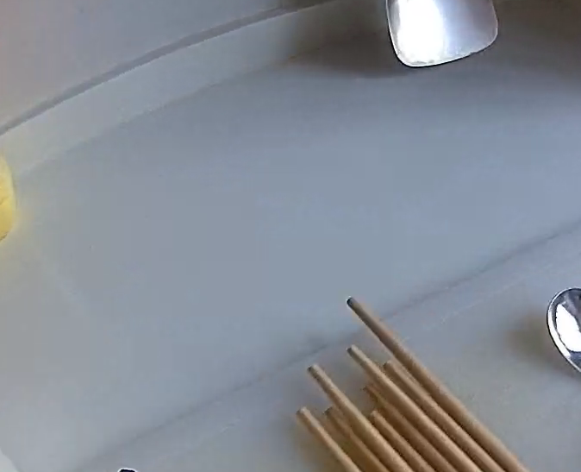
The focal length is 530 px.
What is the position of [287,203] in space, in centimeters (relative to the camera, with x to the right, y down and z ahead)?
(-0.2, -1.8, 29.4)

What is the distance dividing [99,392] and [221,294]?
0.08m

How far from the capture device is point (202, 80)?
385 mm

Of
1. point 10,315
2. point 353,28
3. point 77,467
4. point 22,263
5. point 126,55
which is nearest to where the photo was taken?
point 77,467

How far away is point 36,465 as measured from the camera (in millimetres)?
206

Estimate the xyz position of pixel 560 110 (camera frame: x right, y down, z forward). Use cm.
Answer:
(18.8, -9.7, 33.7)

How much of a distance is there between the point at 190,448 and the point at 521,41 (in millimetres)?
405

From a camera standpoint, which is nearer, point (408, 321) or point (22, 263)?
point (408, 321)

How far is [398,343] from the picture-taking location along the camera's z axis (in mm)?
211

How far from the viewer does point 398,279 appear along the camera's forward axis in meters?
0.25

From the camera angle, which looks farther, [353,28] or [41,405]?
[353,28]

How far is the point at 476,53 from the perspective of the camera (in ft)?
1.29

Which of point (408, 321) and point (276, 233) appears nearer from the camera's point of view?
point (408, 321)

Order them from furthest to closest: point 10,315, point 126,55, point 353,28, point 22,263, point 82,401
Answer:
point 353,28 → point 126,55 → point 22,263 → point 10,315 → point 82,401

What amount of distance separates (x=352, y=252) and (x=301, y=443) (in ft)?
0.34

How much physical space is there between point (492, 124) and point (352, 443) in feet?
0.77

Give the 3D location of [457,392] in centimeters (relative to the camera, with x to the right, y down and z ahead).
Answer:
(6.7, 6.3, 20.0)

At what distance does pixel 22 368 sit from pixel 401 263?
20.2 centimetres

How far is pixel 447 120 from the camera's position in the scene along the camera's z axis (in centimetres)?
33.2

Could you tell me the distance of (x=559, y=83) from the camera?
0.36 m

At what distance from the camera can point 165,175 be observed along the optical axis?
32.5cm

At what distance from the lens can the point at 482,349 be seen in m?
0.21

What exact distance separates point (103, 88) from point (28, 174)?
82 millimetres
